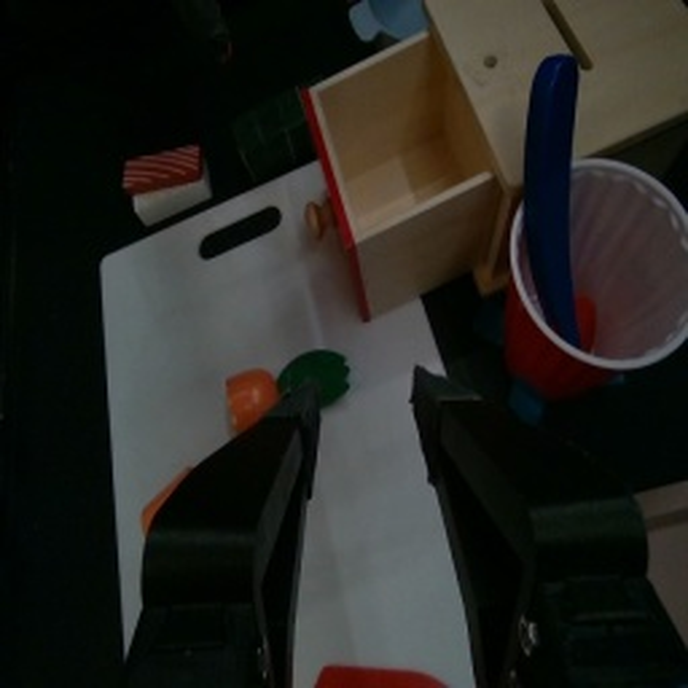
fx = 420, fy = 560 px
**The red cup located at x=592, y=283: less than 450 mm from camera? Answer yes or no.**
Yes.

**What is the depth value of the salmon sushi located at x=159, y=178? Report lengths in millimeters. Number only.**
385

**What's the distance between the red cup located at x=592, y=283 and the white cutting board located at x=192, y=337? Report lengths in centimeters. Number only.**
31.0

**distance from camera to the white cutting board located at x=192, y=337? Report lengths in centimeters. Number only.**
36.2

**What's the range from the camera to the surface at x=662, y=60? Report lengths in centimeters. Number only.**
25.1

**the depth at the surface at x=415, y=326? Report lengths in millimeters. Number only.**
339

